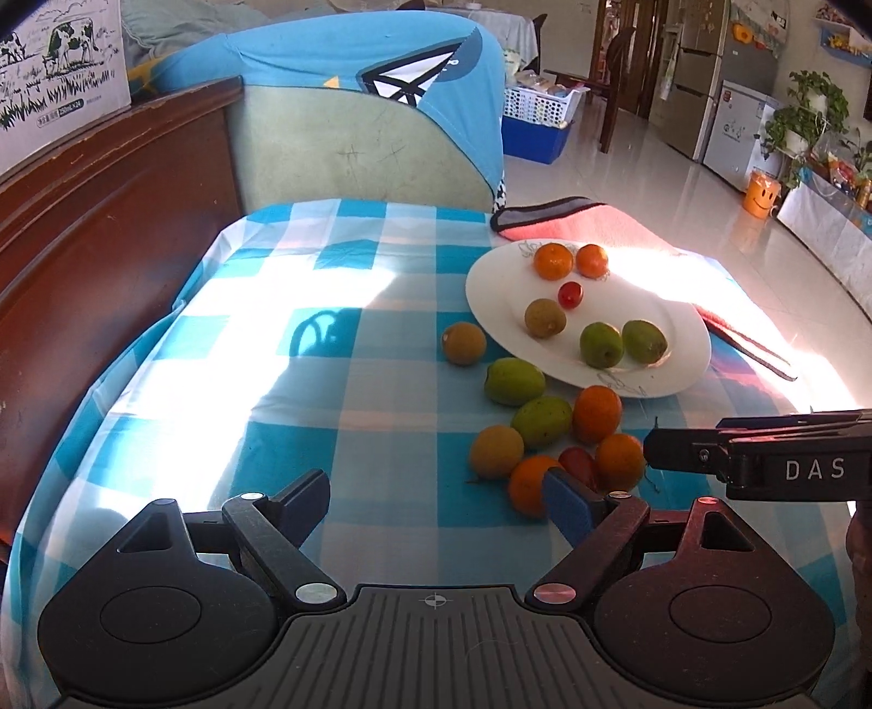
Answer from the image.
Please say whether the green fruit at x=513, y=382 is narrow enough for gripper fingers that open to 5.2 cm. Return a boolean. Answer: True
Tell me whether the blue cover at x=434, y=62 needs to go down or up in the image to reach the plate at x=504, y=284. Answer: Down.
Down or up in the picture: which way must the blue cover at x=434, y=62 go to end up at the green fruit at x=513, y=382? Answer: Down.
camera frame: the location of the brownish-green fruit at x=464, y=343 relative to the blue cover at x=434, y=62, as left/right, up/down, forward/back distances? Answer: 2 cm to the right, 30 cm down and 7 cm back.
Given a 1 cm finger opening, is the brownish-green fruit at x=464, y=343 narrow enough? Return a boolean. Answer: False
